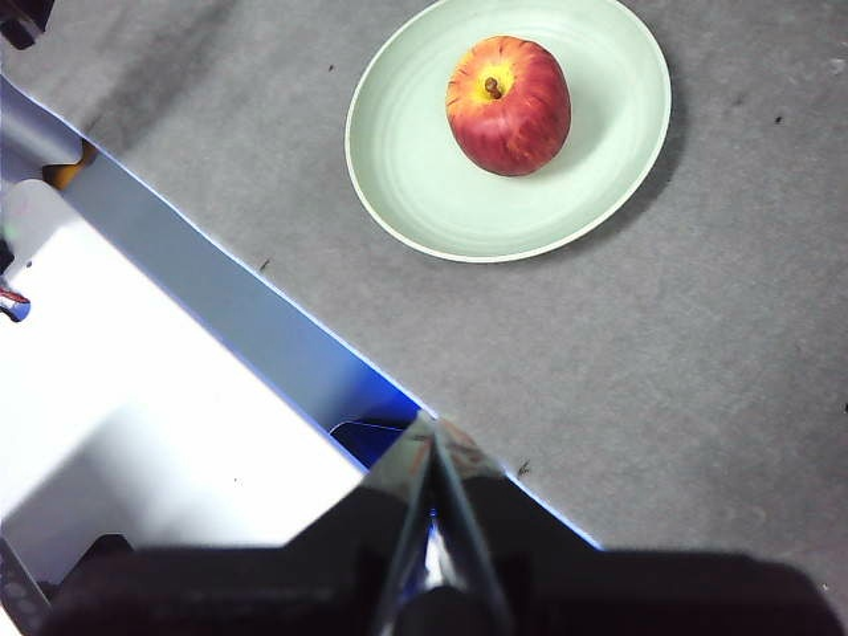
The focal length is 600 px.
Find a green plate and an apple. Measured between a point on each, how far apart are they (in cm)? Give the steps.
Green plate: at (424, 172), depth ≈ 39.8 cm
Apple: at (509, 105), depth ≈ 32.3 cm
Offset across the image ≈ 5.1 cm
Depth offset = 39.8 - 32.3 = 7.5 cm
Straight-line distance = sqrt(offset across the image^2 + depth offset^2) = sqrt(5.1^2 + 7.5^2) = 9.1 cm
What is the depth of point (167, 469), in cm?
37.6
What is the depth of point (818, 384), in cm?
30.1
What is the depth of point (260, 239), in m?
0.42
